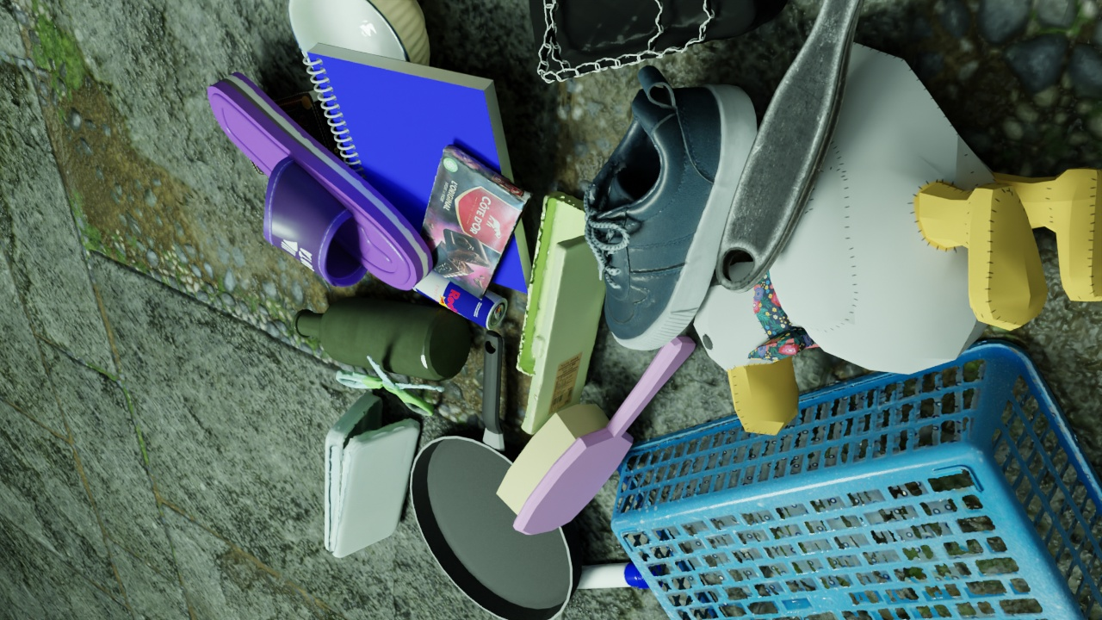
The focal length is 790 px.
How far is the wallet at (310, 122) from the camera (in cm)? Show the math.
Edge pixels: (280, 98), (338, 157)
Real size across the view ≈ 8.1 cm
Apparent size = √((338 − 280)² + (157 − 98)²) = 83 px
Depth = focal length × real size / apparent size = 790 × 8.1 / 83 = 77.1 cm
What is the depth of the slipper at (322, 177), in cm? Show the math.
Edge pixels: (207, 88), (424, 276)
Real size across the view ≈ 25.6 cm
Apparent size = √((424 − 207)² + (276 − 88)²) = 287 px
Depth = focal length × real size / apparent size = 790 × 25.6 / 287 = 70.5 cm
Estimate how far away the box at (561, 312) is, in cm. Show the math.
Edge pixels: (572, 196), (532, 433)
Real size across the view ≈ 20.3 cm
Apparent size = √((572 − 532)² + (433 − 196)²) = 240 px
Depth = focal length × real size / apparent size = 790 × 20.3 / 240 = 66.8 cm
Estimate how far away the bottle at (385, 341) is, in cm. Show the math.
Edge pixels: (295, 317), (469, 351)
Real size across the view ≈ 18.0 cm
Apparent size = √((469 − 295)² + (351 − 317)²) = 177 px
Depth = focal length × real size / apparent size = 790 × 18.0 / 177 = 80.3 cm
